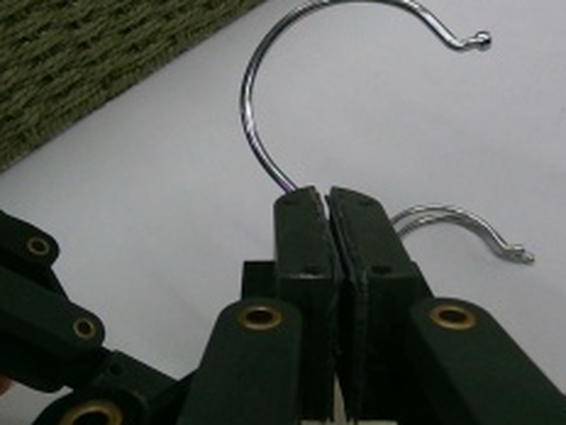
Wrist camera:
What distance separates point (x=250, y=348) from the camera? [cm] 6.6cm
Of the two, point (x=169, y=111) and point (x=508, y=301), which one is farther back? Point (x=169, y=111)
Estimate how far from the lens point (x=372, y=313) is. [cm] 7.9cm
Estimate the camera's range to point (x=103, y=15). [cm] 25.6cm
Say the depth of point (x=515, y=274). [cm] 19.3cm
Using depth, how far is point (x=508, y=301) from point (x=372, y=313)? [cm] 12.8cm
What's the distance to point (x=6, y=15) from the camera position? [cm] 22.3cm
